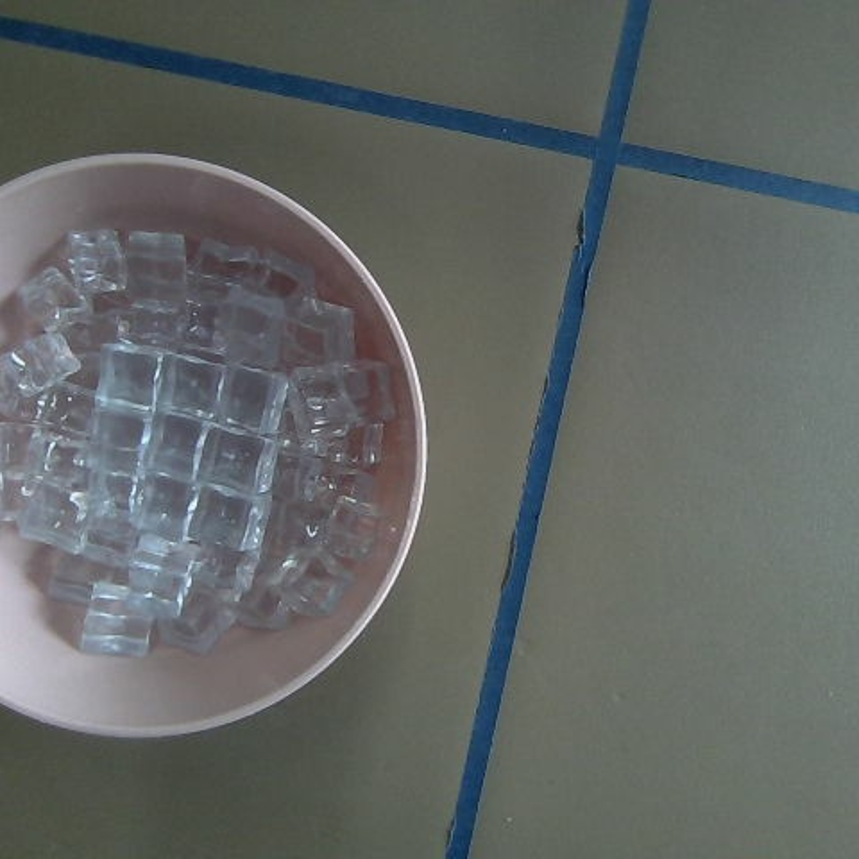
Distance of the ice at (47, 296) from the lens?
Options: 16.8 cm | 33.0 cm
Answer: 33.0 cm
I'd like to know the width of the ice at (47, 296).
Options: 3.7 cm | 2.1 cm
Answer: 2.1 cm
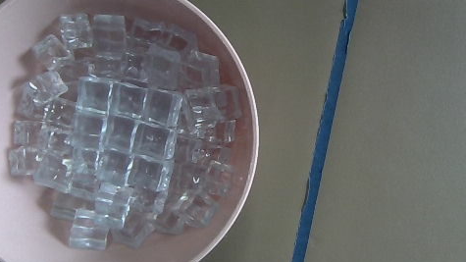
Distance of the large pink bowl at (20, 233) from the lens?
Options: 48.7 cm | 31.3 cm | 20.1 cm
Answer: 31.3 cm
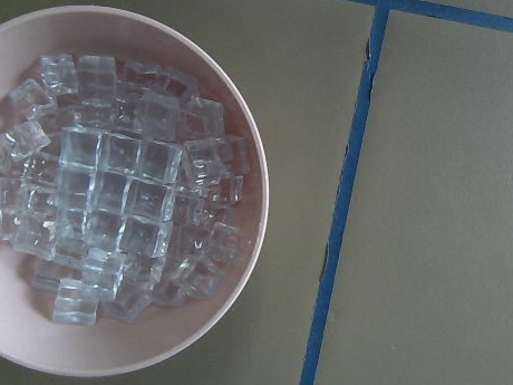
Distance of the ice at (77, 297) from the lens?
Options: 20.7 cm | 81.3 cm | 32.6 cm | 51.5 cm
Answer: 32.6 cm
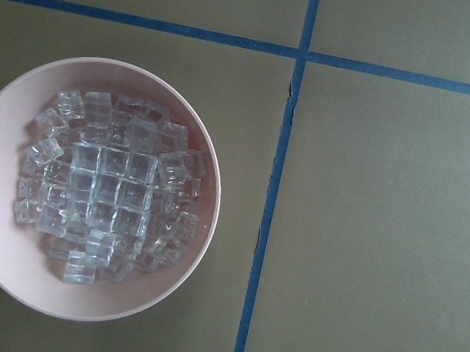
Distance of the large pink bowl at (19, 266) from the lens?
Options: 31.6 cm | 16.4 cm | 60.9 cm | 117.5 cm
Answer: 31.6 cm
